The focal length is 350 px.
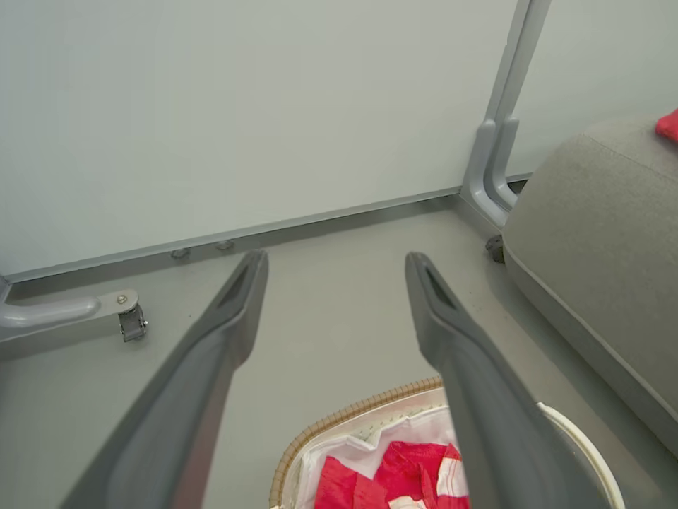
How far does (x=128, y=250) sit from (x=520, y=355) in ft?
2.44

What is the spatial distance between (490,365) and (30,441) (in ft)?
2.20

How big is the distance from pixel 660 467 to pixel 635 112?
877 millimetres

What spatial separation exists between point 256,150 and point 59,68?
296mm

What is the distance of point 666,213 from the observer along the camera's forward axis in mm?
399

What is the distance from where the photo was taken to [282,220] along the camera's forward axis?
28.63 inches

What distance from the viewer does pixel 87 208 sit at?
22.30 inches

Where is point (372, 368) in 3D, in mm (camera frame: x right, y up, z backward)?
(57, -191, -574)

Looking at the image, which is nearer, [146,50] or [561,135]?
[146,50]

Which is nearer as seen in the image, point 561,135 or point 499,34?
point 499,34

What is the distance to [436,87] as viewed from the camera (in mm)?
667

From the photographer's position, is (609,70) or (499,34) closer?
(499,34)

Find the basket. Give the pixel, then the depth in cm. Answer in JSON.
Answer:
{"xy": [326, 441], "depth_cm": 36.4}

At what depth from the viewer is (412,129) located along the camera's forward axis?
703 mm

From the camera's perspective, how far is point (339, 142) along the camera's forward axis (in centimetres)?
66.3

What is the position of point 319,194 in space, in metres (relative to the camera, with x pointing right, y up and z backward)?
(-0.039, 0.126, -0.720)

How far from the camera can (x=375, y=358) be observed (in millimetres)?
590

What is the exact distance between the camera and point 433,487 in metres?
0.38
